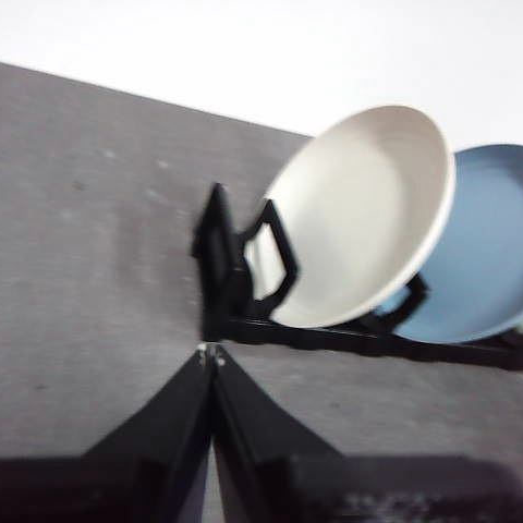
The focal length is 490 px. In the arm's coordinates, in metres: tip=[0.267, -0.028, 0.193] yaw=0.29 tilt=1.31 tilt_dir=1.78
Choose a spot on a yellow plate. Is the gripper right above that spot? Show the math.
Yellow plate: at (362, 213)
Spot straight below the gripper: below the image
Offset right in the image ≈ 0.153 m
Offset up in the image ≈ 0.267 m
Image right, in the arm's axes = (cos(yaw), sin(yaw)) = (cos(0.29), sin(0.29)) = (0.958, 0.286)
Image up, in the arm's axes = (-sin(yaw), cos(yaw)) = (-0.286, 0.958)
Move = offset right · image right + offset up · image up = 0.153 · (0.958, 0.286) + 0.267 · (-0.286, 0.958) = (0.070, 0.300) m
Target = tip + move = (0.267, -0.028) + (0.070, 0.300) = (0.337, 0.272) m
Distance to move = √(0.070² + 0.300²) = 0.308 m
Lined up (within 0.02 m)? 0.308 ≥ 0.02, so no
